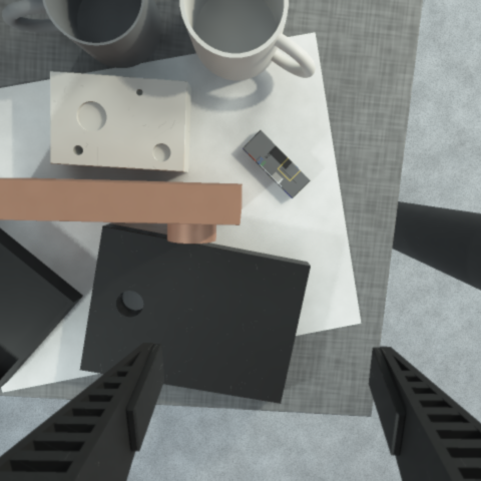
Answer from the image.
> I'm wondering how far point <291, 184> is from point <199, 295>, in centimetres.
About 12.9 cm
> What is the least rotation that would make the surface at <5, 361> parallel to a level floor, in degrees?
About 0°
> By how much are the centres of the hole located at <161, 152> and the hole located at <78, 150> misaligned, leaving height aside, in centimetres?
About 6.9 cm
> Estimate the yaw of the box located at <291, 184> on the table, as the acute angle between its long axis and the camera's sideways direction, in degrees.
About 44°
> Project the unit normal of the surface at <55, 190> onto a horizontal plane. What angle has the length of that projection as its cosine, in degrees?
About 90°
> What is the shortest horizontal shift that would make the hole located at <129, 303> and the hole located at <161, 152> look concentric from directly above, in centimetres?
About 13.7 cm
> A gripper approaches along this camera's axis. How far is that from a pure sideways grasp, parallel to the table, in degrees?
About 82°
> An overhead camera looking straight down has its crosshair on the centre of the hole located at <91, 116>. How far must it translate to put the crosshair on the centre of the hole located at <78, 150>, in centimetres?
About 3.0 cm
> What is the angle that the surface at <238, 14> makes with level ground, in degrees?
About 0°
